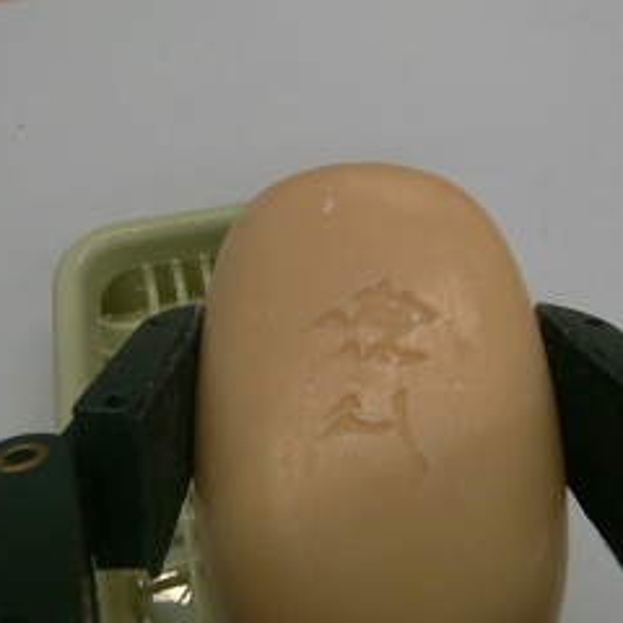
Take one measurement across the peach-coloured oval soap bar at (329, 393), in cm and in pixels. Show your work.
Physical size ≈ 4.8 cm
Edges: (201, 393), (551, 393)
Size in the image = 551 - 201 = 350 px
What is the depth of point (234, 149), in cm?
22.6
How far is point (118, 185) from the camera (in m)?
0.214
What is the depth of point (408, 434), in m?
0.067
